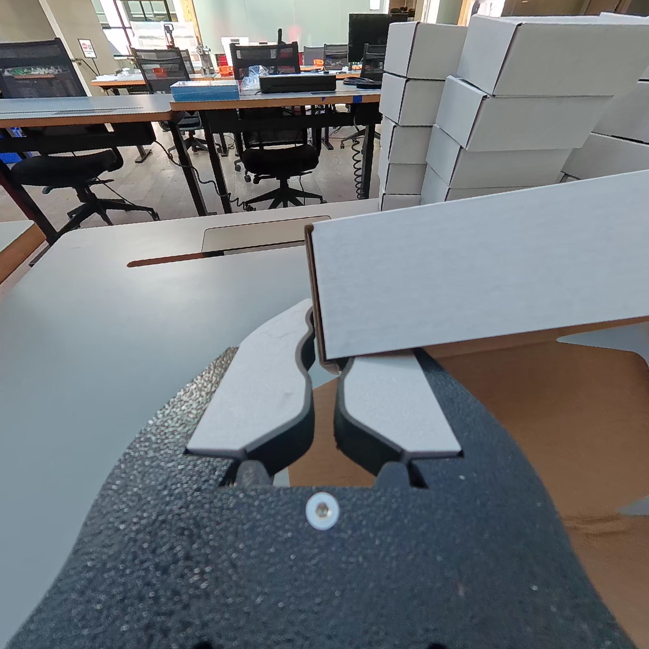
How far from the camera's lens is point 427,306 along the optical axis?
8.9 cm

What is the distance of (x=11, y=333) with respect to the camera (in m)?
0.34

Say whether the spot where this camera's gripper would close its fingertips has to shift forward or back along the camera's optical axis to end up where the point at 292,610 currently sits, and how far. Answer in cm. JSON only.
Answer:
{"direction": "back", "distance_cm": 10.4}

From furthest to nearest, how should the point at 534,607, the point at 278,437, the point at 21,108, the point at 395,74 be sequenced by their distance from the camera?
1. the point at 21,108
2. the point at 395,74
3. the point at 278,437
4. the point at 534,607

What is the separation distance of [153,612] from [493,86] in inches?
17.10

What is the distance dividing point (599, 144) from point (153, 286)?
0.66 m

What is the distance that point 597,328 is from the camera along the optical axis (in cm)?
15.3

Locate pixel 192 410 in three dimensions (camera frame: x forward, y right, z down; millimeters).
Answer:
(72, -35, 23)

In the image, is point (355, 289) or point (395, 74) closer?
point (355, 289)

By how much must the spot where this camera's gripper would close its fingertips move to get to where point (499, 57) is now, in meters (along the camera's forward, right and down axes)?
(0.134, 0.178, -0.260)

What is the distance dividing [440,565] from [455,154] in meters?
0.45

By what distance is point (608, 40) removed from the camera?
0.26 m

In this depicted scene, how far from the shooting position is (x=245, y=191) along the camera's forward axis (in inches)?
105.30

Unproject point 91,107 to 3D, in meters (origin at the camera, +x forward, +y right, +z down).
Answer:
(1.398, -1.195, -1.115)

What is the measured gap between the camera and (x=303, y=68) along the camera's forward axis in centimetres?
424.9

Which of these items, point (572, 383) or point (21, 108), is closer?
point (572, 383)

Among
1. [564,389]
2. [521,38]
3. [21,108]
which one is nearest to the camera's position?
[564,389]

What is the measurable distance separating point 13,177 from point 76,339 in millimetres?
2212

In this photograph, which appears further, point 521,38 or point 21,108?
point 21,108

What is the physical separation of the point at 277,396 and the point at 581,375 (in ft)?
0.69

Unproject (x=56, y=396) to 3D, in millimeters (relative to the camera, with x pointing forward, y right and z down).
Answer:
(280, -275, 74)

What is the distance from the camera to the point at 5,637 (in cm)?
16.3

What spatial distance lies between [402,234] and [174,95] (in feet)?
5.58

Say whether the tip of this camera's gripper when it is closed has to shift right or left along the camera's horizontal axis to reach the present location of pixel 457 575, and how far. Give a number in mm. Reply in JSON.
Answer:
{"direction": "right", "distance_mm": 21}

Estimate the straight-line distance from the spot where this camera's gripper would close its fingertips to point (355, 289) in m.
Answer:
0.05

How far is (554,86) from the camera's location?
28.8cm

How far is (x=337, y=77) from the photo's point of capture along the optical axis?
292.0 centimetres
